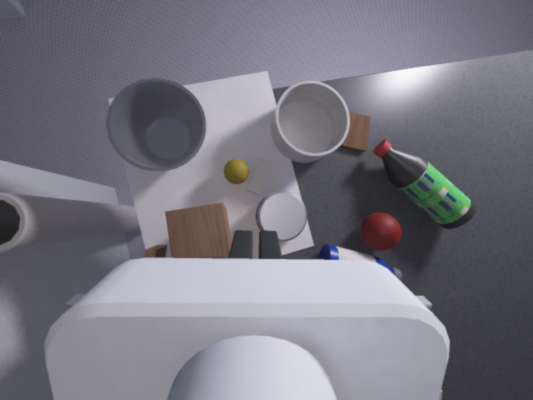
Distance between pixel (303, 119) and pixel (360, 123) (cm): 11 cm
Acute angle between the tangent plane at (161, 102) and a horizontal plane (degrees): 63 degrees
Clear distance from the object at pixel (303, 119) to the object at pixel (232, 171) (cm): 7 cm
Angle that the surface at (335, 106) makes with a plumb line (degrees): 1 degree
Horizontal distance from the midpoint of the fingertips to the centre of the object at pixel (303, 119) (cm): 21 cm
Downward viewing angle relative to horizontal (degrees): 81 degrees
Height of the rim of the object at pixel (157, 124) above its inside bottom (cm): 6 cm
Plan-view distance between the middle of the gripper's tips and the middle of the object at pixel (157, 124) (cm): 19 cm
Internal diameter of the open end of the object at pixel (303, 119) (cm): 12 cm
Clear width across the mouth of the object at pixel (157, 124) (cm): 13 cm
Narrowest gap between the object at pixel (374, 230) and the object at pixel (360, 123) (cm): 12 cm
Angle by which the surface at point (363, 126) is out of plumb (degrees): 90 degrees
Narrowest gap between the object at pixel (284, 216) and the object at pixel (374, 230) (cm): 10 cm
